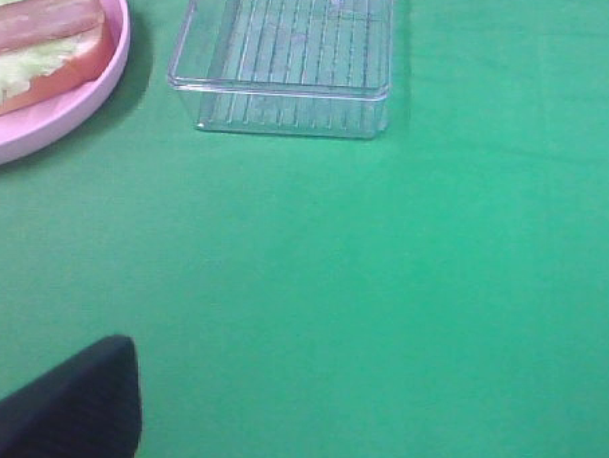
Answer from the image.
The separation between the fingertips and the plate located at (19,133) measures 348 mm.
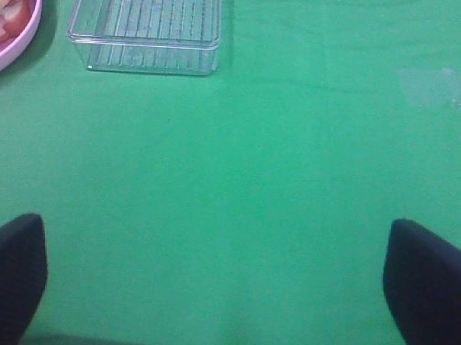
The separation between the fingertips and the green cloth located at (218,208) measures 242 mm.
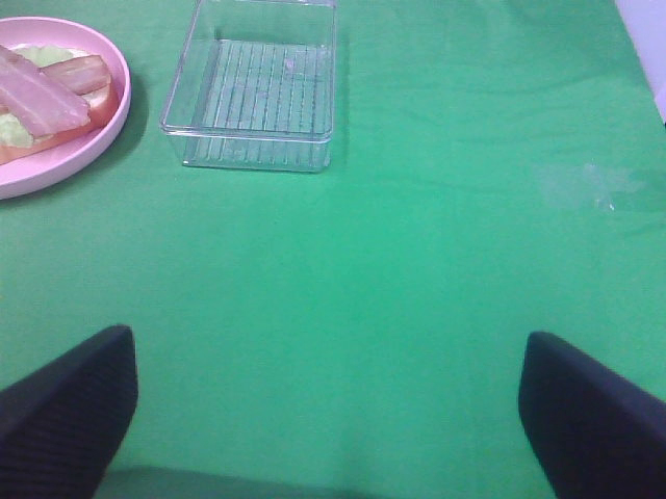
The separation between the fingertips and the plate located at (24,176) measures 349 mm.
